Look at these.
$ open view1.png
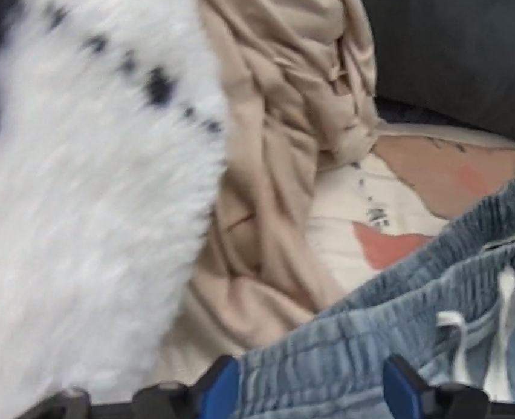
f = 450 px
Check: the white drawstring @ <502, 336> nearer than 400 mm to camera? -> Yep
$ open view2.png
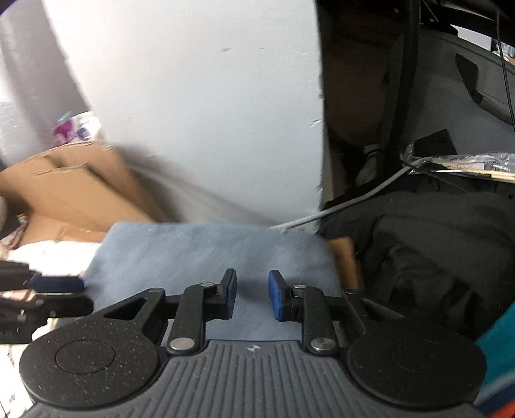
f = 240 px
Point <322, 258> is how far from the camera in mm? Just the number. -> 183
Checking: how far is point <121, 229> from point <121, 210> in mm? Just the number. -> 79
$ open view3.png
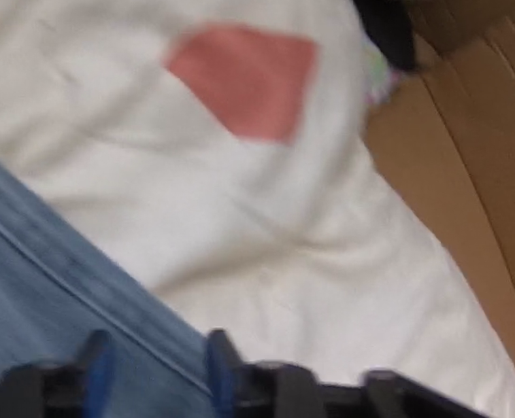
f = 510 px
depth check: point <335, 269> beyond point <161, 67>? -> Yep
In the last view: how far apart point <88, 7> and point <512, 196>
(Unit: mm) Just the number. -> 376
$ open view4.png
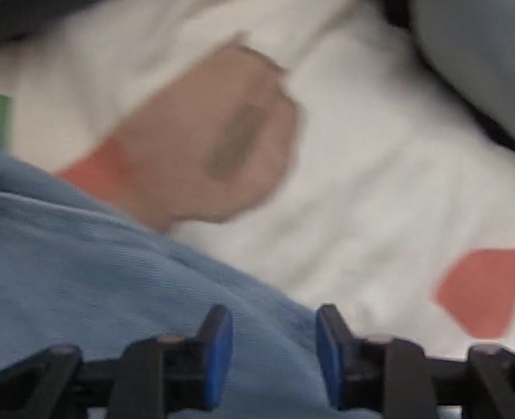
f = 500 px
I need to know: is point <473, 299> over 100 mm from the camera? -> Yep
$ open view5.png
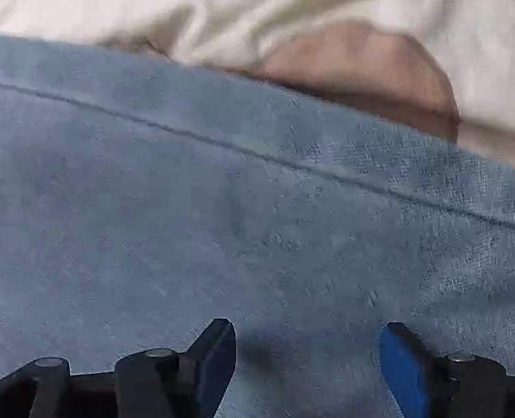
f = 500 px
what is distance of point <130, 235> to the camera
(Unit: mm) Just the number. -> 180
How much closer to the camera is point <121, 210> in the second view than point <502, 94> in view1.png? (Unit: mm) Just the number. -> 99
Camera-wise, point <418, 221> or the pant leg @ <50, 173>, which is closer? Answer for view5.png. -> point <418, 221>
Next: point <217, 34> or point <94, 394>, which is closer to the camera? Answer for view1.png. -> point <94, 394>
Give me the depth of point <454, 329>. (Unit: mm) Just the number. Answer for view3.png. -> 294
